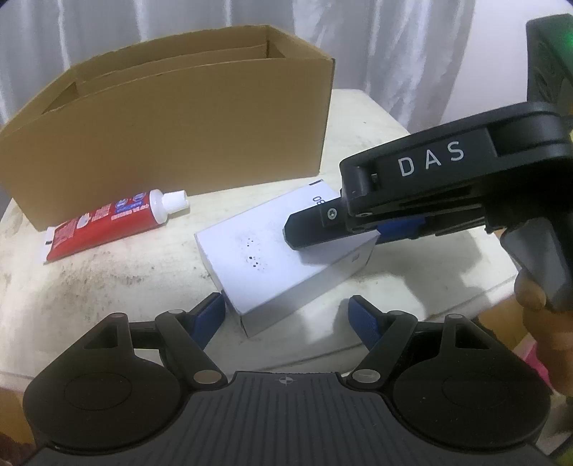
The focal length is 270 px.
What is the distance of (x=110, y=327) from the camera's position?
3.15 inches

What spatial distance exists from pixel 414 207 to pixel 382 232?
0.256 ft

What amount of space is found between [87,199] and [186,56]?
234mm

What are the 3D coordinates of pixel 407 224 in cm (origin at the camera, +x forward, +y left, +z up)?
(15.6, -7.7, 1.3)

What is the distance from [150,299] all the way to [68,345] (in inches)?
3.03

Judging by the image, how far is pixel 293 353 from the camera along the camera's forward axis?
0.14m

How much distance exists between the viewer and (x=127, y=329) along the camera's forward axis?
0.261ft

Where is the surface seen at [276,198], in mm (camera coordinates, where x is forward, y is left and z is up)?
(165, 5, 29)

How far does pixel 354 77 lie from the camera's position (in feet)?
1.75

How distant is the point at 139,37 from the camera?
0.30m

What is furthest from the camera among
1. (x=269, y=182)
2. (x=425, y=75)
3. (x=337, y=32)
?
(x=425, y=75)

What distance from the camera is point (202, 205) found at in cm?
21.4

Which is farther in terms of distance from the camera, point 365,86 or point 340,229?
point 365,86

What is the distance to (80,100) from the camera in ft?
0.40

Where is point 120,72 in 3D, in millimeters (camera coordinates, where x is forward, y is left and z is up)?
(255, 227, 237)

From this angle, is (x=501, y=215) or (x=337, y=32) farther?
(x=337, y=32)

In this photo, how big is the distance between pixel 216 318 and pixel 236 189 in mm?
129

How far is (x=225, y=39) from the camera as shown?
0.887 ft

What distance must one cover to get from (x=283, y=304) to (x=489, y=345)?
10.3cm

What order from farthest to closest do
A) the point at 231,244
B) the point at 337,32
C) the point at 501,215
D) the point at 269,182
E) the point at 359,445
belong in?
the point at 337,32 > the point at 269,182 > the point at 231,244 > the point at 501,215 > the point at 359,445

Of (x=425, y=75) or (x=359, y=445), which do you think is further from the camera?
(x=425, y=75)

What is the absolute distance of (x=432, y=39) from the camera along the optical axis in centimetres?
46.1

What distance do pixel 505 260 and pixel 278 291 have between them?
0.22m
